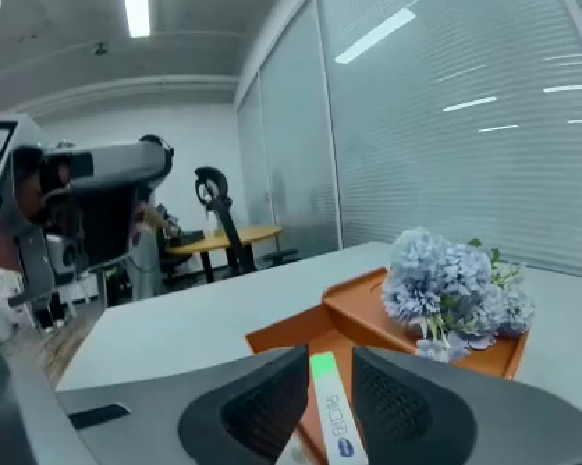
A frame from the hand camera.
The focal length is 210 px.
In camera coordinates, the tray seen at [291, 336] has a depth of 28.8 centimetres.
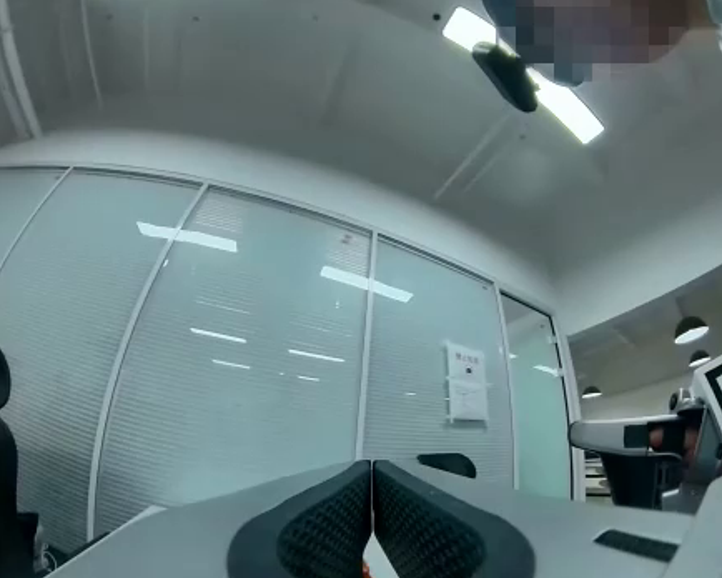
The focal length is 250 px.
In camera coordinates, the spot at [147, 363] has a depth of 90.5 centimetres.
